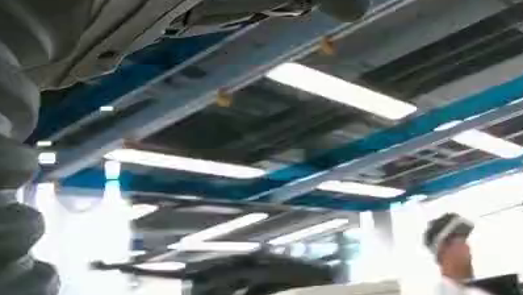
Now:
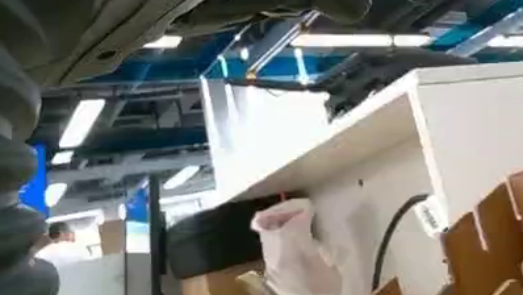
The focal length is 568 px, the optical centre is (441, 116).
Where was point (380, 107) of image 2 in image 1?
out of view
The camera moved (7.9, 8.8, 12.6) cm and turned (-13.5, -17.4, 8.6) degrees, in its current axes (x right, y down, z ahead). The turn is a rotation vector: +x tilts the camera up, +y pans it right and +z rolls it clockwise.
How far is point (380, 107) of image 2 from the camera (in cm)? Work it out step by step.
Same point in image 1: out of view, so can't triangulate
Depth by eye ~ 59.2 cm
